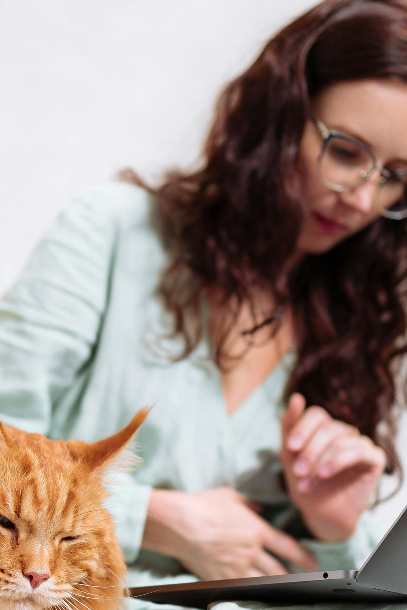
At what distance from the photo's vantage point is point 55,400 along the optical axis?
1361mm

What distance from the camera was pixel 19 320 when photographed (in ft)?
4.15

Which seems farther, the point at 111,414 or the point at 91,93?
the point at 91,93

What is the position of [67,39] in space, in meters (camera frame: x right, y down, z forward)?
(-0.35, -0.69, 2.10)

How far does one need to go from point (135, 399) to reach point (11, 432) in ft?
1.85

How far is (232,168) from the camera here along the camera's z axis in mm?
1521

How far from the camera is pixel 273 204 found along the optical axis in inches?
59.0

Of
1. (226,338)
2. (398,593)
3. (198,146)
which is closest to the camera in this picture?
(398,593)

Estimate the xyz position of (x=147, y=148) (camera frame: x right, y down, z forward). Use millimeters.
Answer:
(-145, -401, 2080)

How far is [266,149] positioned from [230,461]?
575 mm

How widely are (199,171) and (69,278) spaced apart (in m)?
0.39

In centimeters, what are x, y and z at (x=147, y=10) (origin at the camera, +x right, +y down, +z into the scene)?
(-14, -75, 209)

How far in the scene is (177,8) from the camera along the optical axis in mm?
2084

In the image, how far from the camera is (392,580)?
0.73 metres

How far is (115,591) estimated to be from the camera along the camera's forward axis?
2.66 ft

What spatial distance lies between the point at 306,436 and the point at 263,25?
1186 mm

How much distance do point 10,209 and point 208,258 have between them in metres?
0.85

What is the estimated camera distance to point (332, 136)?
1418 mm

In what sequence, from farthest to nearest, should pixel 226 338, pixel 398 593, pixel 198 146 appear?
pixel 198 146 → pixel 226 338 → pixel 398 593

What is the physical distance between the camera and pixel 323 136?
144 cm

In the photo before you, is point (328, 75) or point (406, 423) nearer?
point (328, 75)

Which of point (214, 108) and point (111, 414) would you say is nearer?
point (111, 414)

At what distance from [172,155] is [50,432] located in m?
0.95
